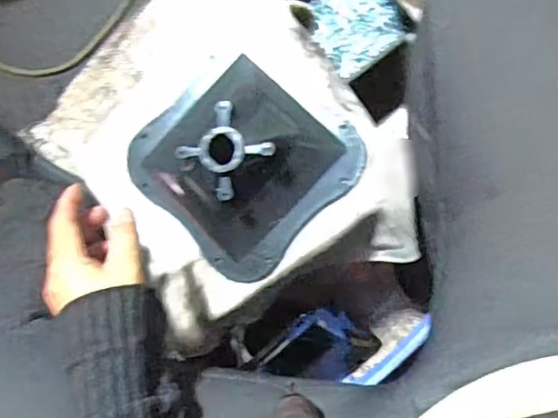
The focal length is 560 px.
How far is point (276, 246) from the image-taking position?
527 mm

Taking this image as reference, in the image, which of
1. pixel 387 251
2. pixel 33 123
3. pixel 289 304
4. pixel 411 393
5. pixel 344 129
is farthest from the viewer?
pixel 33 123

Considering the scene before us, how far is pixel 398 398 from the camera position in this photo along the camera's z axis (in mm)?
435

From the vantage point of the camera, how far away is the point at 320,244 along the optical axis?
1.713 feet

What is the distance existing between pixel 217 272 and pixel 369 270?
0.283m

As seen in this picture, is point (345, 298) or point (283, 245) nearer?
point (283, 245)

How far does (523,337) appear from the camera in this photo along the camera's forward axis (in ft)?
1.284

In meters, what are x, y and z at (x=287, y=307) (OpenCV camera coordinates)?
(0.011, 0.127, 0.729)

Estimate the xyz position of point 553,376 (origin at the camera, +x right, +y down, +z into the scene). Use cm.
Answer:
(16.5, 10.1, 33.9)

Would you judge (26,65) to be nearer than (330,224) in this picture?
No

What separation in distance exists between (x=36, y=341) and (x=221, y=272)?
17.1 cm

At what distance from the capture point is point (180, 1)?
820 millimetres

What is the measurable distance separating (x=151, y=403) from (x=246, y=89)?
0.295m

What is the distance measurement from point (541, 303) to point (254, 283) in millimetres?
254

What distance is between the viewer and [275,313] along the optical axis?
2.386ft

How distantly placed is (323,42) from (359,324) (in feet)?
1.214

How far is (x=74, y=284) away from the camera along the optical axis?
0.395 metres

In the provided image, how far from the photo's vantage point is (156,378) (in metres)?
0.389

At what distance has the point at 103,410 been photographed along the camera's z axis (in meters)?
0.360

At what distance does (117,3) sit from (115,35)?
0.047 meters

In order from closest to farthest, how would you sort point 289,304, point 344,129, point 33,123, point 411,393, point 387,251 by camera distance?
point 411,393 → point 344,129 → point 387,251 → point 289,304 → point 33,123

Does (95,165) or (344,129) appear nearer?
(344,129)

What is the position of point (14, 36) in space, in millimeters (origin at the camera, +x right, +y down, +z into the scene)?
(-407, -264, 866)
